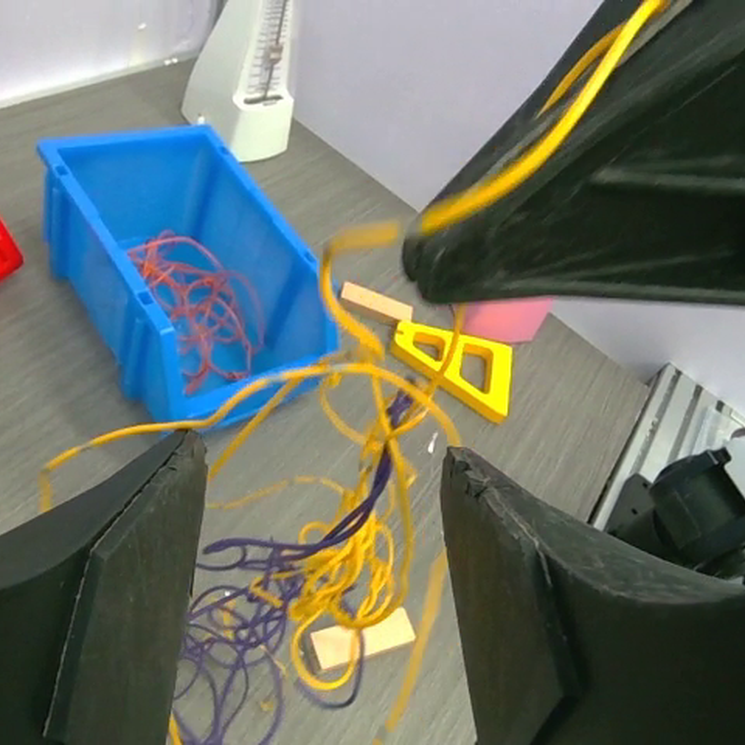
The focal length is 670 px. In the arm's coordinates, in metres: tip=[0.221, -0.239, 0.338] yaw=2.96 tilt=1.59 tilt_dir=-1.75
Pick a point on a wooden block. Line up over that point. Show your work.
Wooden block: pixel (387, 635)
Spot straight below the gripper: below the image
Error right in the image ~ 0.145 m
Error up in the image ~ 0.085 m
Image right, in the arm's axes = (cos(yaw), sin(yaw)) = (cos(2.96), sin(2.96)) = (-0.984, 0.181)
Image up, in the arm's axes = (-sin(yaw), cos(yaw)) = (-0.181, -0.984)
Move = error right * image right + error up * image up = 0.145 * (-0.984, 0.181) + 0.085 * (-0.181, -0.984) = (-0.158, -0.057) m
New position = tip + move = (0.221, -0.239) + (-0.158, -0.057) = (0.063, -0.296) m
Distance to move = sqrt((-0.158)**2 + (-0.057)**2) = 0.168 m
Lined up already (within 0.02 m)? 0.168 >= 0.02, so no
